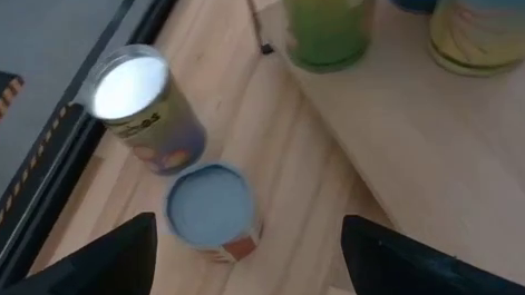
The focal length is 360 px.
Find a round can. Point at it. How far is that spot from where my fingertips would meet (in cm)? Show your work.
Where the fingertips would meet: at (257, 235), depth ≈ 11.0 cm
Round can: at (136, 100), depth ≈ 25.4 cm
Forward = object depth - fingertip depth = 25.4 - 11.0 = 14.4 cm
Right of the fingertips ≈ -7.2 cm
Down from the fingertips ≈ -6.9 cm
Straight-line distance = √(forward² + right² + down²) = √(14.4² + (-7.2)² + (-6.9)²) = 17.5 cm
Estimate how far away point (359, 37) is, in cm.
25.8
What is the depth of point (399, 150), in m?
0.243
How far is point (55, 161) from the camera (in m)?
0.349
